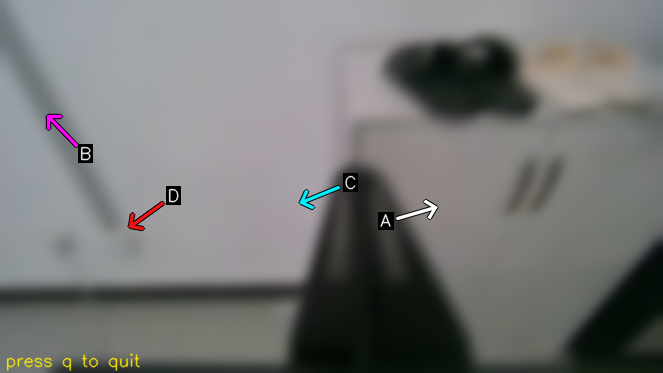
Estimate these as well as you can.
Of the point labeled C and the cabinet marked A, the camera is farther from the point labeled C.
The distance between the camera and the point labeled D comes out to 30.1 inches.
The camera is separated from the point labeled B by 23.0 inches.
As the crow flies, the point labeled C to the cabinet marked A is 14.4 inches.
